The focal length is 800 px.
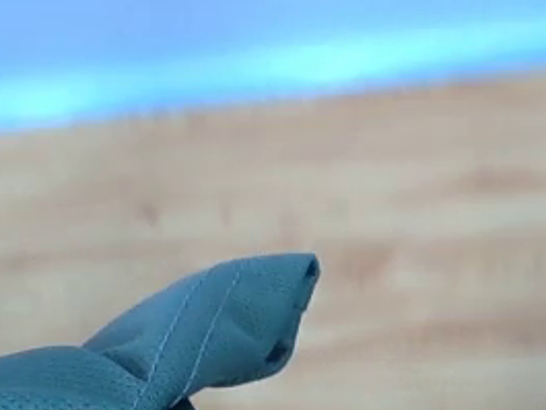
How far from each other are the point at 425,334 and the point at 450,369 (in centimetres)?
2.8

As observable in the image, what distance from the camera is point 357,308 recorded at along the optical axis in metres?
0.56

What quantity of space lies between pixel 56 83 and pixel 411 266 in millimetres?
301

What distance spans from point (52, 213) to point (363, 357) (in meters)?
0.25

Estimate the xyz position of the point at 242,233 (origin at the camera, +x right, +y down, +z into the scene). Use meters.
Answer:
(-0.023, 0.021, 0.582)

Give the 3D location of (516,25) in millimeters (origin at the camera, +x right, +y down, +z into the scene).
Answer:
(175, -129, 629)

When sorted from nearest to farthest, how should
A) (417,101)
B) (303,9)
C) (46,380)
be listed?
(46,380) < (303,9) < (417,101)

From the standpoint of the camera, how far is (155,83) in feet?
2.05

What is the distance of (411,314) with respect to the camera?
555 mm

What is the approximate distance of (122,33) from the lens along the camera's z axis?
58.5 centimetres

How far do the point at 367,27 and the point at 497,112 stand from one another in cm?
11.3

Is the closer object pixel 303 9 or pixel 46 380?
pixel 46 380

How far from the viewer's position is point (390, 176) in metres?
0.60

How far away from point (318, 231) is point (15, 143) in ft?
0.81

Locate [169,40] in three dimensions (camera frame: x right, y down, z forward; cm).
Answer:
(-7.7, -12.0, 59.6)

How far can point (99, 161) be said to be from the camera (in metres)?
0.61

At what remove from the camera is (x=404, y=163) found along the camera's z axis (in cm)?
60.2

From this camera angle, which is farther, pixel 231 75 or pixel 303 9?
pixel 231 75

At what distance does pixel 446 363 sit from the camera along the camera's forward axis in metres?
0.54

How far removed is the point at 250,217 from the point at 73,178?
0.14 metres

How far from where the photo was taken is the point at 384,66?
62.9 cm

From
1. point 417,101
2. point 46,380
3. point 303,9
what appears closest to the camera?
point 46,380
